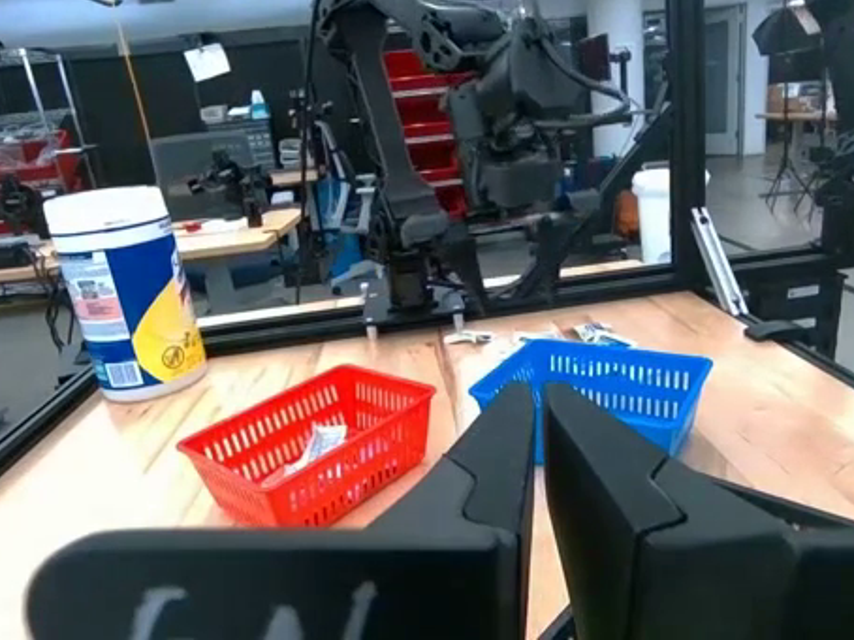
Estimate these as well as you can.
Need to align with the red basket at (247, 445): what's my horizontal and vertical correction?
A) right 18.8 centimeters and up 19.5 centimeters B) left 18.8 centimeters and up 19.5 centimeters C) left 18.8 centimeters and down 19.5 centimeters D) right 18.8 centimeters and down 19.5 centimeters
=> C
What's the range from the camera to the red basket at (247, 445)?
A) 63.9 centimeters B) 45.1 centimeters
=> B
